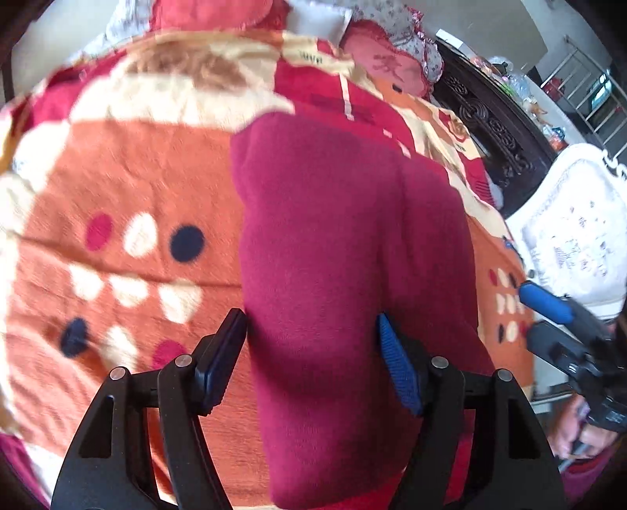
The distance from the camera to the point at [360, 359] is 10.2 centimeters.
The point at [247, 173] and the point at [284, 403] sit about 12.3 centimeters from each other.
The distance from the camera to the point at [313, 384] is 9.6 centimeters.
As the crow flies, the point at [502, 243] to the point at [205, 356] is 55.5 centimeters.
